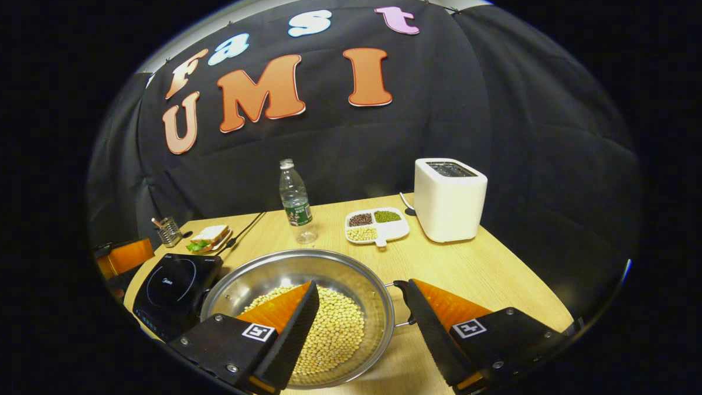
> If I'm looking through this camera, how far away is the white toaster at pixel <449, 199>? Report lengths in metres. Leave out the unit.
0.323
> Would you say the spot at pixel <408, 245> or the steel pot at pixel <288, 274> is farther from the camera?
spot at pixel <408, 245>
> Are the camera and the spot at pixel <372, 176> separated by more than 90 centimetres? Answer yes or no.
no
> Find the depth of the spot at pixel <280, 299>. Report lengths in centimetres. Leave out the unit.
10.9
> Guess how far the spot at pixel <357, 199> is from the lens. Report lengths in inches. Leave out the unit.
29.4
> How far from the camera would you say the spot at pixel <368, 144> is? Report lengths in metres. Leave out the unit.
0.665
